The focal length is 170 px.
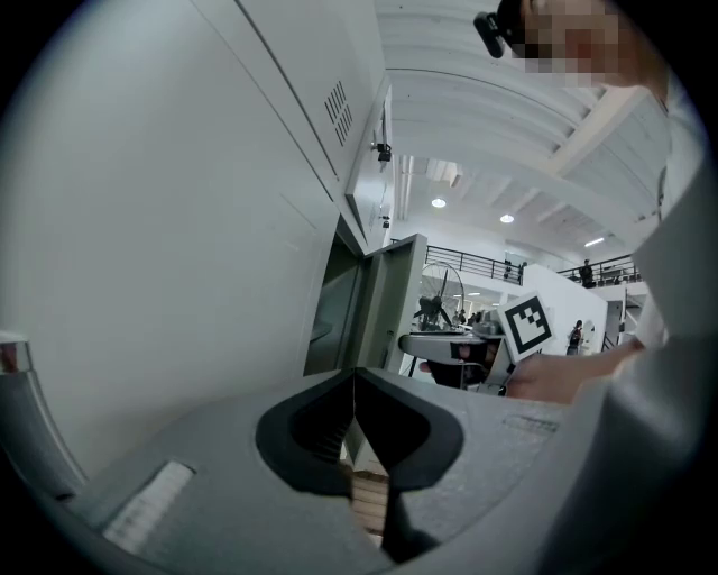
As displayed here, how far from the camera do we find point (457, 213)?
16.025 ft

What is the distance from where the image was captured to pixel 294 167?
0.392ft

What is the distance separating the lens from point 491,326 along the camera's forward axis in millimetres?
165

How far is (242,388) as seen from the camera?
4.23 inches

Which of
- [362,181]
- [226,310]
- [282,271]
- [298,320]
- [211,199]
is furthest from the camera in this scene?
[362,181]

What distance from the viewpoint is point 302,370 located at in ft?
0.688

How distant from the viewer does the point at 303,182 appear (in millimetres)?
137

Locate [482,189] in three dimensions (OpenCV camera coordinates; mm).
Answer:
(3485, -2626, 3647)

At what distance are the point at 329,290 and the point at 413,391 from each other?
436 millimetres

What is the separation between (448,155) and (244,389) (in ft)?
6.130

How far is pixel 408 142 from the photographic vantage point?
1184mm

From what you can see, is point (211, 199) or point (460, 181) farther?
point (460, 181)

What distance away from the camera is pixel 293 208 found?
0.437 ft

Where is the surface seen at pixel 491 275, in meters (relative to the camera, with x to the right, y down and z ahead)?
(4.574, -0.305, 4.811)

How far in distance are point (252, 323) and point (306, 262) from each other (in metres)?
0.085

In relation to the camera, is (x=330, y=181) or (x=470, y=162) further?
(x=470, y=162)

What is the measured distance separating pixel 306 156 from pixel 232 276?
123mm
